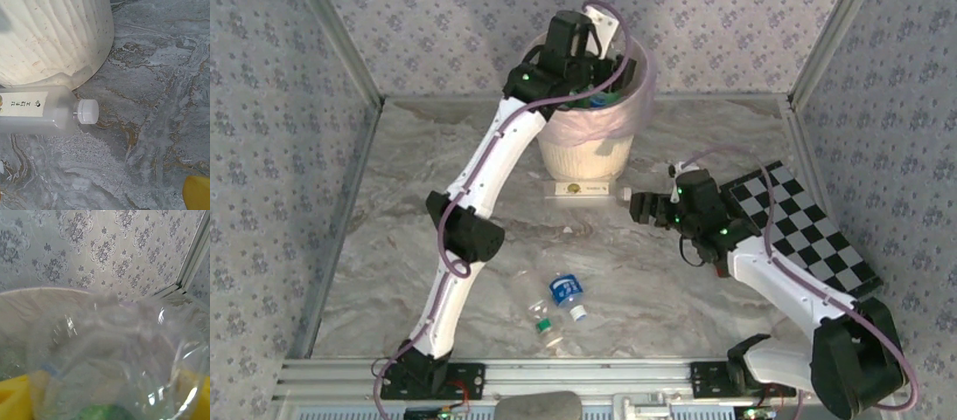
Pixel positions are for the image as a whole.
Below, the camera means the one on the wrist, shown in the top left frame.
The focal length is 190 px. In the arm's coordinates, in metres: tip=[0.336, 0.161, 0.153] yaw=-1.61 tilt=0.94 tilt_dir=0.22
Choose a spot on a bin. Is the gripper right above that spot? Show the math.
Bin: at (31, 38)
Going straight down, the gripper lands at: (130, 197)
Offset right in the picture ≈ -0.064 m
Offset up in the picture ≈ 0.140 m
Picture right, in the arm's axes = (cos(yaw), sin(yaw)) = (cos(-1.61), sin(-1.61)) = (-0.039, -0.999)
Picture up, in the arm's axes = (-sin(yaw), cos(yaw)) = (0.999, -0.039)
Move = offset right × picture right + offset up × picture up = -0.064 × (-0.039, -0.999) + 0.140 × (0.999, -0.039) = (0.142, 0.058) m
Target = tip + move = (0.336, 0.161) + (0.142, 0.058) = (0.478, 0.219) m
Distance to move = √(0.142² + 0.058²) = 0.153 m
Lined up (within 0.02 m)? 0.153 ≥ 0.02, so no
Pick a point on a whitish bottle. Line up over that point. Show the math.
Whitish bottle: at (21, 111)
Going straight down, the gripper lands at: (130, 197)
Offset right in the picture ≈ -0.112 m
Offset up in the picture ≈ 0.097 m
Picture right, in the arm's axes = (cos(yaw), sin(yaw)) = (cos(-1.61), sin(-1.61)) = (-0.039, -0.999)
Picture up, in the arm's axes = (-sin(yaw), cos(yaw)) = (0.999, -0.039)
Move = offset right × picture right + offset up × picture up = -0.112 × (-0.039, -0.999) + 0.097 × (0.999, -0.039) = (0.101, 0.108) m
Target = tip + move = (0.336, 0.161) + (0.101, 0.108) = (0.437, 0.269) m
Distance to move = √(0.101² + 0.108²) = 0.148 m
Lined up to begin with (within 0.02 m)? 0.148 ≥ 0.02, so no
